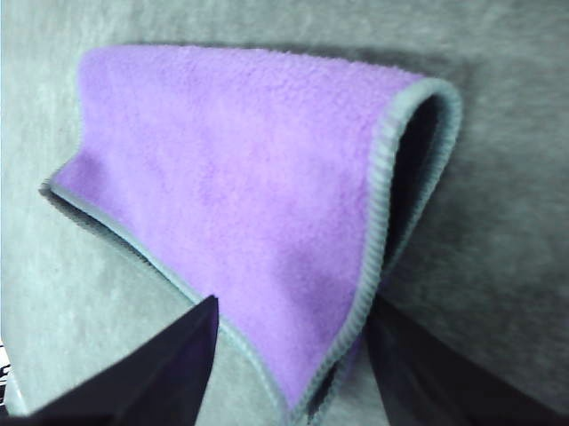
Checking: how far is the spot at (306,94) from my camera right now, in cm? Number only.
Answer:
11.7
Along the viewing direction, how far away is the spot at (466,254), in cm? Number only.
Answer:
10.7
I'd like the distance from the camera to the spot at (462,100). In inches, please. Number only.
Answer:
4.3
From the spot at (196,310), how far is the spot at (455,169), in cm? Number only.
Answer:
8.2
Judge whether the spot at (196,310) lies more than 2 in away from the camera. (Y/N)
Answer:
Y
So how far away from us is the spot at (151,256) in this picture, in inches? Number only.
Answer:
8.3
